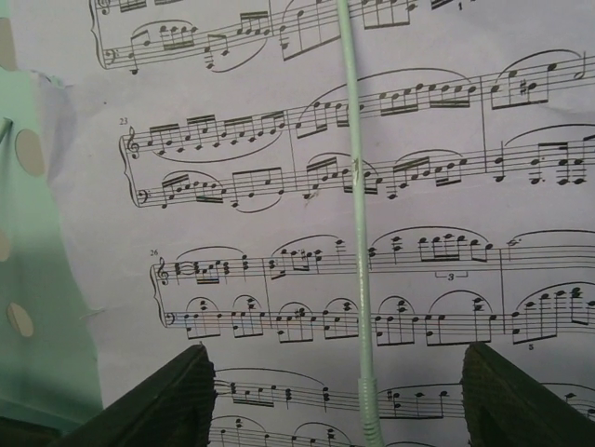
depth of the sheet at pixel [543, 114]: 9.3 cm.
finger alignment to the sheet at pixel [543, 114]: Right by 4.7 cm, then up by 5.6 cm.
